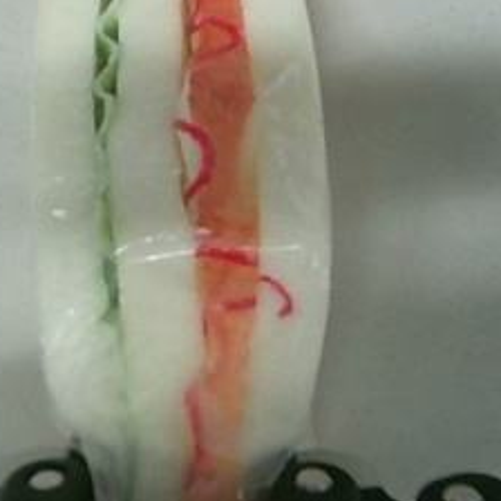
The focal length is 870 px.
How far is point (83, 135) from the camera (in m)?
0.139
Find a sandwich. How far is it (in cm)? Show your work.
Location: (175, 235)
Endpoints: (40, 273), (330, 262)
Apparent size = sqrt((330 - 40)**2 + (273 - 262)**2) = 290 px
Physical size ~ 4.5 cm
Depth = focal length * physical size / apparent size = 870 * 4.5 / 290 = 13.5 cm
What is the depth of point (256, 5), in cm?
14.5
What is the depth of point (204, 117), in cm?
13.7
